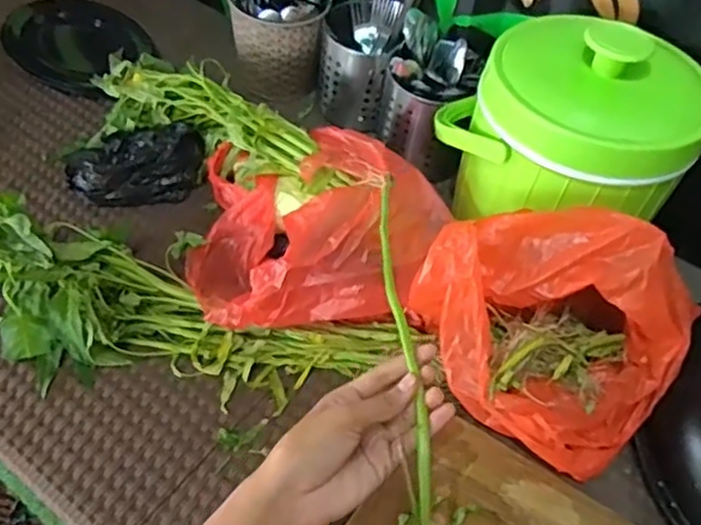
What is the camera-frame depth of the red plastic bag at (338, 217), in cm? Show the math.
Opposite edges: (214, 221), (451, 221)
Actual size across the line of sight ≈ 25.5 cm
Size in the image = 451 − 214 = 237 px
Focal length ≈ 670 px
Distance = focal length × actual size ÷ size in the image = 670 × 25.5 ÷ 237 = 72.1 cm
